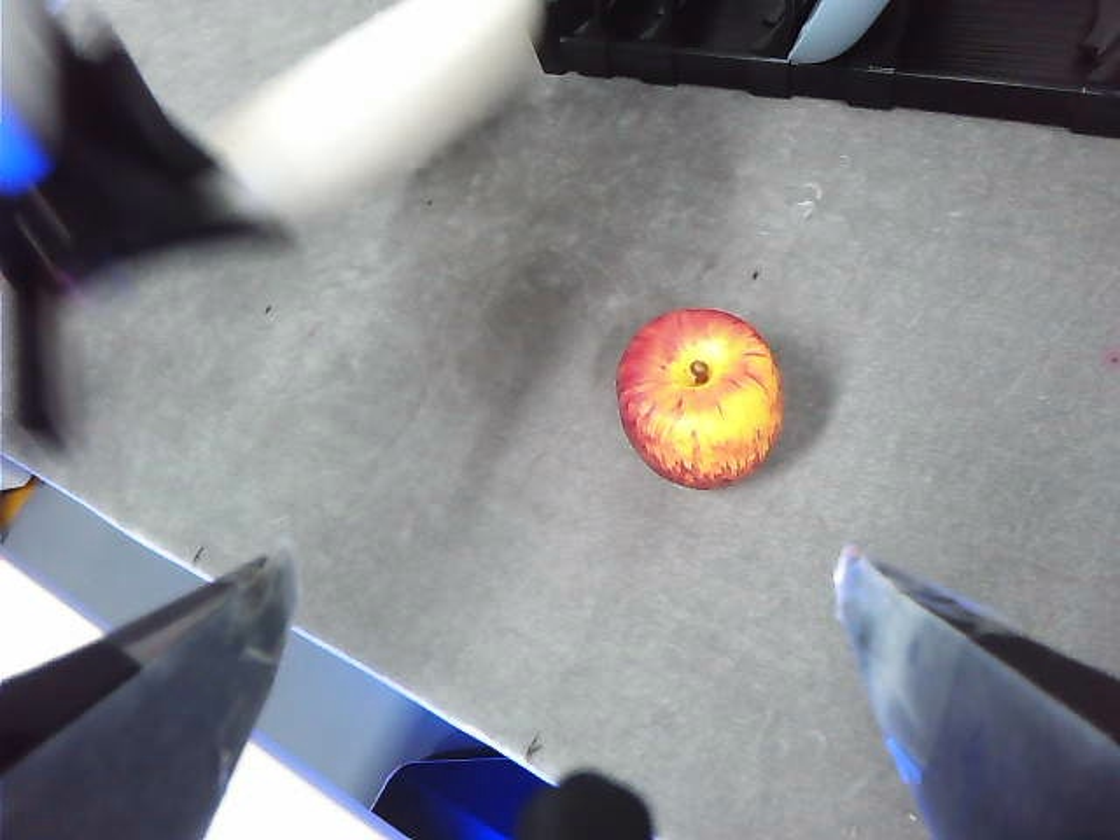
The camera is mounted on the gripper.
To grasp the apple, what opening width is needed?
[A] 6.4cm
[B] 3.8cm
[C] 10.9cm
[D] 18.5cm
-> [A] 6.4cm
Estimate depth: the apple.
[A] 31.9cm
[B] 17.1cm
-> [A] 31.9cm
